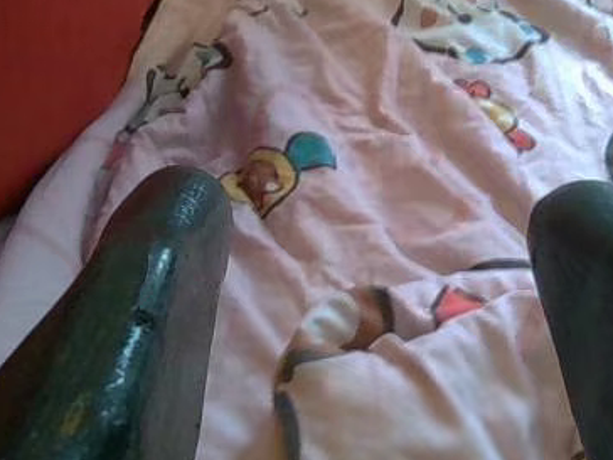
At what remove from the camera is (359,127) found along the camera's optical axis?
2.110 feet

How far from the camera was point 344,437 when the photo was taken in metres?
0.347

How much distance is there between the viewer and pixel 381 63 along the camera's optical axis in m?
0.716

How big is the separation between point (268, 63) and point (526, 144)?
0.267 metres

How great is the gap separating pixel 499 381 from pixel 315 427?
4.07 inches

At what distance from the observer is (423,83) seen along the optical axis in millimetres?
689

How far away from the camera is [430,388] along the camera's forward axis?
14.13 inches

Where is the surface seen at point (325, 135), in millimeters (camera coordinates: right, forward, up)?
(17, 611, 86)

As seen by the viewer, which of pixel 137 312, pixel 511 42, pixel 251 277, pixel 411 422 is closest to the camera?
pixel 137 312

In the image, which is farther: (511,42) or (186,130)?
(511,42)

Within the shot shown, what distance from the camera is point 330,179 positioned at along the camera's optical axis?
0.572 metres

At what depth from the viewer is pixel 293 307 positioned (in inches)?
18.61

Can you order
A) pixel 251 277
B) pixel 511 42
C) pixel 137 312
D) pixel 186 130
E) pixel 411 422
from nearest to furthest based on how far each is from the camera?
pixel 137 312 < pixel 411 422 < pixel 251 277 < pixel 186 130 < pixel 511 42

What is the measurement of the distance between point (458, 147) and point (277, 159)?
17.5 cm

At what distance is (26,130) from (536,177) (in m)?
0.426

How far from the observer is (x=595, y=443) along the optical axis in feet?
0.280

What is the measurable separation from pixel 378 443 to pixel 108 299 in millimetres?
297

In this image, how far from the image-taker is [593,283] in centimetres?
8.3

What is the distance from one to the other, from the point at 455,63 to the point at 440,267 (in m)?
0.323

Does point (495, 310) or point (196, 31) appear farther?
point (196, 31)

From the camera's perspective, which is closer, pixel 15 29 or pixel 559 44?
pixel 15 29

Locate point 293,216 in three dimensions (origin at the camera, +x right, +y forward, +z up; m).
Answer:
(-0.011, 0.543, 0.011)

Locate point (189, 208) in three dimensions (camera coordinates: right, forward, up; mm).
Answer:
(-16, 90, 3)
